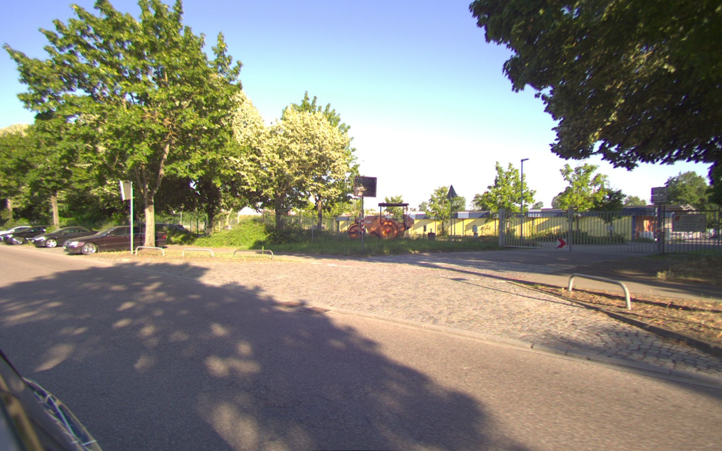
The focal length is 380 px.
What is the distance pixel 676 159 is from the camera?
1561 cm

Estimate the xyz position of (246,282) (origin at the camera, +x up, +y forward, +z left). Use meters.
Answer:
(-1.62, 10.76, 3.13)

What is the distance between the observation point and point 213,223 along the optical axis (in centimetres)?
2670

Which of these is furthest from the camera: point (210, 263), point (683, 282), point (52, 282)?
point (210, 263)

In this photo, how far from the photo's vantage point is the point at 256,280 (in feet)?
36.1

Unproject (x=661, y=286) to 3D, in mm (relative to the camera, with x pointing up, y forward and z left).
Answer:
(-1382, 8597, -7020)

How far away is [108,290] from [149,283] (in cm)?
139

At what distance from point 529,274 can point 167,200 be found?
29370mm

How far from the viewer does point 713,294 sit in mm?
7680

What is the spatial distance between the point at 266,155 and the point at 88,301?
17.7 meters

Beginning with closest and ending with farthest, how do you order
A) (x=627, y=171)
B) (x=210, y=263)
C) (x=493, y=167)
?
(x=210, y=263)
(x=627, y=171)
(x=493, y=167)

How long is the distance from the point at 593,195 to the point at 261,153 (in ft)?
89.5

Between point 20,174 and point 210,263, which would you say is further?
point 20,174

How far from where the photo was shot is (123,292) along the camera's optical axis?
29.7ft

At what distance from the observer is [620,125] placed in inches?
419

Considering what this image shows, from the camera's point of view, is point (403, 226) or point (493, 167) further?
point (493, 167)

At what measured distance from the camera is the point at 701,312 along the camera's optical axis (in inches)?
230

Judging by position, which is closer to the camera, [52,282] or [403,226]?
[52,282]

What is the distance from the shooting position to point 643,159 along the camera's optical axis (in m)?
15.9

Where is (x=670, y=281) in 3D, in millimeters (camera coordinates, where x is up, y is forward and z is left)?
(-1393, 9354, -7858)

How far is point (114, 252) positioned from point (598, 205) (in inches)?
1623

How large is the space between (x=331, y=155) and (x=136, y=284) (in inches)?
653

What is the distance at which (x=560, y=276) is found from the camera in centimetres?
1023
